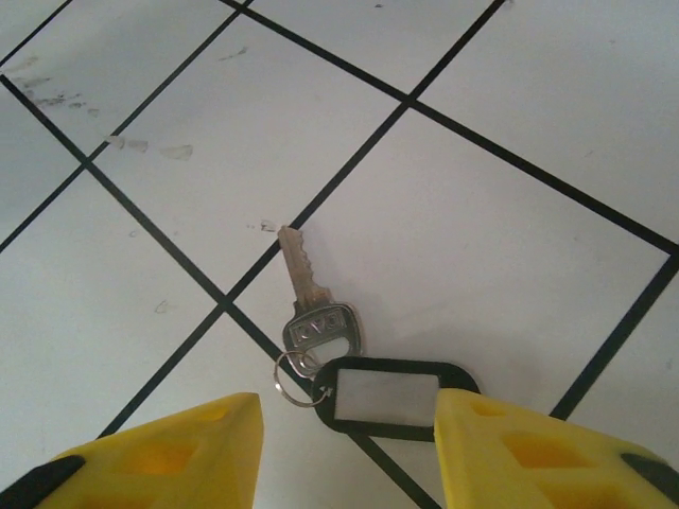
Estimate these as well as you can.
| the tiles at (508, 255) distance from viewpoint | 13 centimetres. |
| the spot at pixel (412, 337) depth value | 13 centimetres. |
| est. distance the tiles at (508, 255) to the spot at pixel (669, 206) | 5 centimetres. |
